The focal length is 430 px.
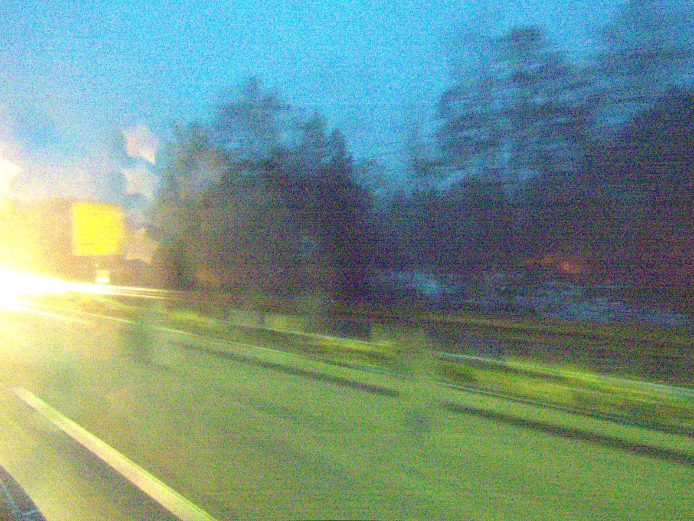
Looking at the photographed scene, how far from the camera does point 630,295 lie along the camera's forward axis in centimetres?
3087

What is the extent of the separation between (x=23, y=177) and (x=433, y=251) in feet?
80.8

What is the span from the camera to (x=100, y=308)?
14235 mm

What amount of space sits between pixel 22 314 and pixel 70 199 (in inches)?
199

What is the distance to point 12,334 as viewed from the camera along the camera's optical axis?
9.43m

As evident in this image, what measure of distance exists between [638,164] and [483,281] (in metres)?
12.0

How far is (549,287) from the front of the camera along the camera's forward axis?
24.9 m

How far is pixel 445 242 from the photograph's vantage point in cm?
3795

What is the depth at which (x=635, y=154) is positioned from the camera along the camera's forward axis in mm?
22836

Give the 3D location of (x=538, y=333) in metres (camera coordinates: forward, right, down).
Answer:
(5.24, 2.30, 0.85)

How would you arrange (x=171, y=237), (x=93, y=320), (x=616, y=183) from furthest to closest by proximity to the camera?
(x=171, y=237), (x=616, y=183), (x=93, y=320)

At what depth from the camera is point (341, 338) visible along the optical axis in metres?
41.7

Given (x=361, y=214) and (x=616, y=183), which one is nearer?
(x=616, y=183)

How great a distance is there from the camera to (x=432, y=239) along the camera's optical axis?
116 ft

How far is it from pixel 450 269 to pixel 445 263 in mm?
947

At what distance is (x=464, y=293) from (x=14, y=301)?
30.7 metres

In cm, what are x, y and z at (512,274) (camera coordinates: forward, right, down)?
(3414, 1302, 104)

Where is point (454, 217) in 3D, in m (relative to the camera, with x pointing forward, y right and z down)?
(32.38, 8.04, -3.13)

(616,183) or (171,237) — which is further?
(171,237)

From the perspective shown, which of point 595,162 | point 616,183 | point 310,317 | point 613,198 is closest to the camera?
point 310,317

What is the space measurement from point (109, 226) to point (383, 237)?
5120cm

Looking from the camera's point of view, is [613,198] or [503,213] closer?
[613,198]

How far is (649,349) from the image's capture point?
4.53 metres
